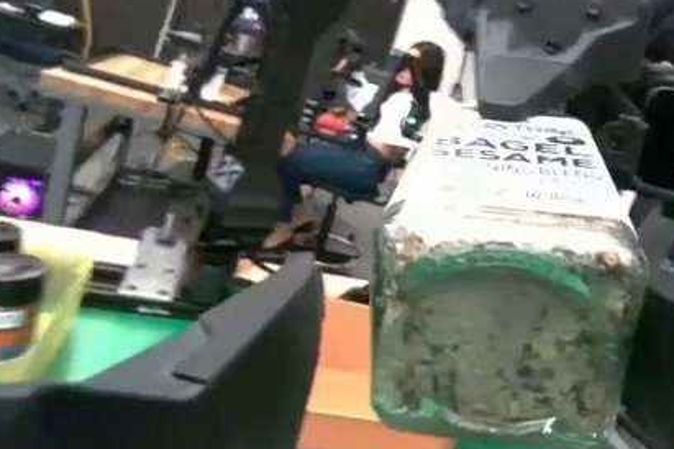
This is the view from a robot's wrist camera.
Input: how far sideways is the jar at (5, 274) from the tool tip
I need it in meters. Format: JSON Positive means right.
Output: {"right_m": -0.284}
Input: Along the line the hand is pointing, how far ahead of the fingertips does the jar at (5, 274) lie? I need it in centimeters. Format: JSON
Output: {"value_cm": 21.3}
